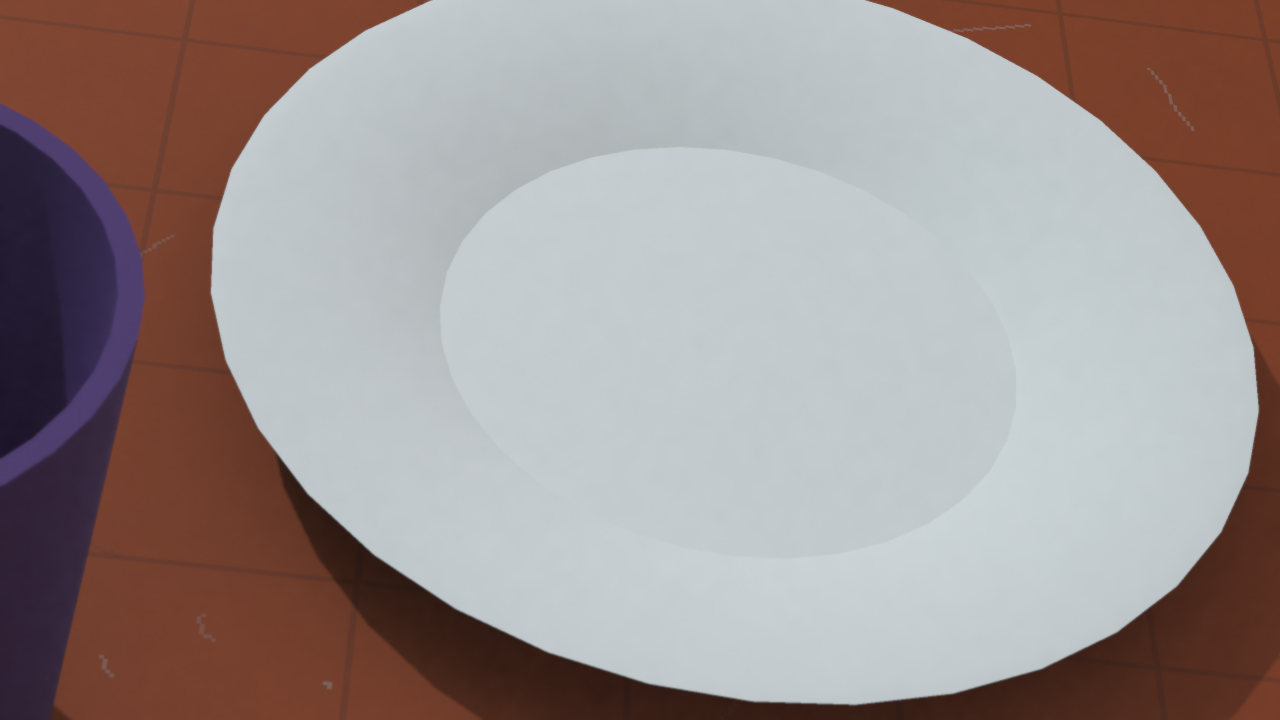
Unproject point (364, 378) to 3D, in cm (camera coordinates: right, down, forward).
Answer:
(-4.1, 0.3, 42.9)

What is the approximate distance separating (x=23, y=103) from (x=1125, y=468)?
0.188 m

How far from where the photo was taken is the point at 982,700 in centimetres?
41.7

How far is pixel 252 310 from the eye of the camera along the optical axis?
16.97 inches

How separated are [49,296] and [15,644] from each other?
0.144 feet

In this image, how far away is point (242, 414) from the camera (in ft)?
1.428

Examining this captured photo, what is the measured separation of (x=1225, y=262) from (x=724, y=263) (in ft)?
0.293

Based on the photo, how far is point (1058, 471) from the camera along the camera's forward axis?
440 millimetres

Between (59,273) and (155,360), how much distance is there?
9.4 centimetres

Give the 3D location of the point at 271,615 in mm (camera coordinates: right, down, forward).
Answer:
(-52, 36, 409)

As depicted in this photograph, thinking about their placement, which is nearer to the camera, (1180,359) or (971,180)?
(1180,359)

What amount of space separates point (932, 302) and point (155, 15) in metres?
0.142

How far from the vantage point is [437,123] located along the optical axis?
0.473 m

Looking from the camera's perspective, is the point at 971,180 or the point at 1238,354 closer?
the point at 1238,354

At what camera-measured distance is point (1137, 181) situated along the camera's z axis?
483 millimetres

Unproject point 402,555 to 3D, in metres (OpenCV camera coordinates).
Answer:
(-0.033, 0.027, 0.400)

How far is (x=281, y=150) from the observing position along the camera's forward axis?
0.457 m

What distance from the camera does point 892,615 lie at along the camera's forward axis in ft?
1.346

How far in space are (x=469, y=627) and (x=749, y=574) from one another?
4.1 centimetres

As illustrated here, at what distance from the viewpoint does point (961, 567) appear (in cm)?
42.1

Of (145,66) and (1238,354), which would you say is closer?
(1238,354)
